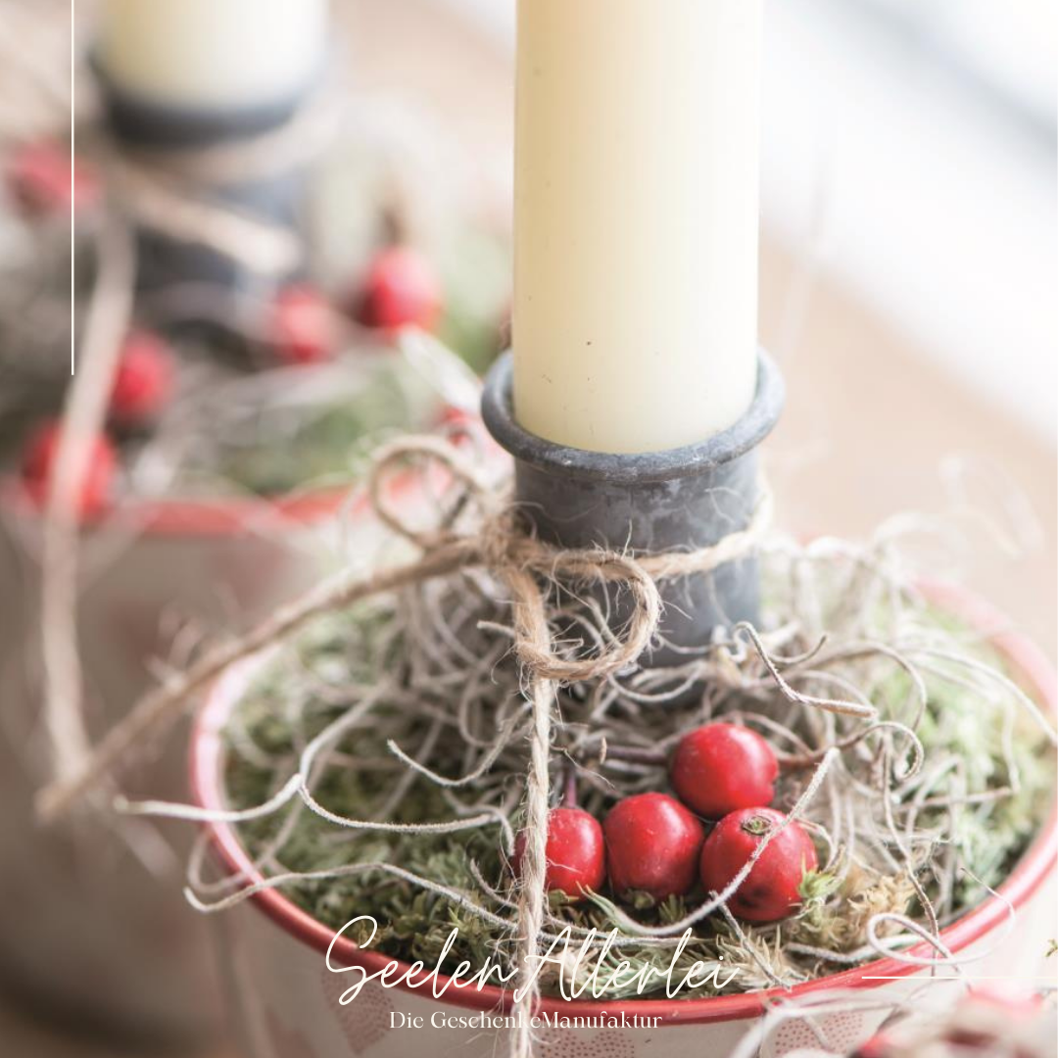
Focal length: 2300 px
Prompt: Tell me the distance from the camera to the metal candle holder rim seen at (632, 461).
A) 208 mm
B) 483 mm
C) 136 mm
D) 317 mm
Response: A

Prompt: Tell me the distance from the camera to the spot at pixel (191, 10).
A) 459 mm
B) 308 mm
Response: B

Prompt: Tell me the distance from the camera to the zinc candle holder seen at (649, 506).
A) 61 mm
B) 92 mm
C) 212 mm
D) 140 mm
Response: C

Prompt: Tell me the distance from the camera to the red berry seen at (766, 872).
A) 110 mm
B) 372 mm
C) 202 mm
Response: C

